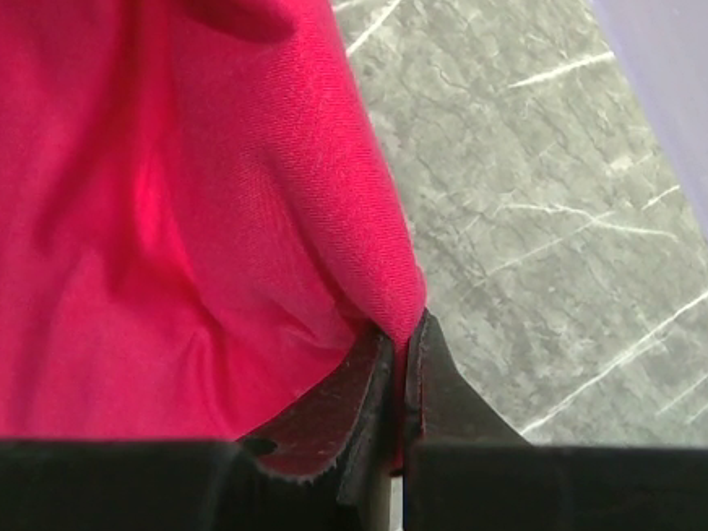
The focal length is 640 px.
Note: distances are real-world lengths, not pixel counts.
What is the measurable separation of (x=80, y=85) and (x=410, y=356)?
137mm

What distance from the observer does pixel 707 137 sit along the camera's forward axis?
0.30 meters

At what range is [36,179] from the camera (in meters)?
0.20

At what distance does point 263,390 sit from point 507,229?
138mm

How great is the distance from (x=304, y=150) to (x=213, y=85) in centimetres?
3.4

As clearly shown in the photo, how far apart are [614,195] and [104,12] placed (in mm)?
235

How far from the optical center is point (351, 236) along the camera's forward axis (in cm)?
13.4

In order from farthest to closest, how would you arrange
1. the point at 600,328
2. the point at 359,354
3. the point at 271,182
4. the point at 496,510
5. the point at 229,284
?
the point at 600,328
the point at 229,284
the point at 271,182
the point at 359,354
the point at 496,510

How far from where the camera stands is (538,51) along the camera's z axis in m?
0.28

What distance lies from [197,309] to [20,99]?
0.256 feet

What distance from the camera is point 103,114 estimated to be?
0.20 meters

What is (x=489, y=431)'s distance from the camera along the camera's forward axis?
81 millimetres

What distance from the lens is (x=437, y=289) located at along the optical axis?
10.52 inches

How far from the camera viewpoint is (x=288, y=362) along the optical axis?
178 millimetres

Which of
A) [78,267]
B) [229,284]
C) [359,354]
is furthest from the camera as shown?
[78,267]

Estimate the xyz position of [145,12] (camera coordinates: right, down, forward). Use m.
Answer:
(-0.059, -0.072, 0.185)

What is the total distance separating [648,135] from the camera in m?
0.31

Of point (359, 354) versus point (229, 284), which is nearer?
point (359, 354)

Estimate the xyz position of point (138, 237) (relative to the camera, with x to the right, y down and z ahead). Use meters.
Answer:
(-0.065, -0.009, 0.203)

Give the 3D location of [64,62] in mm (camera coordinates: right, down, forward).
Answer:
(-83, -59, 192)

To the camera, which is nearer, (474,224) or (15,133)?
(15,133)

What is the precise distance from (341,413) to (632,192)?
0.27 meters

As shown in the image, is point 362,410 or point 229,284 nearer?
point 362,410
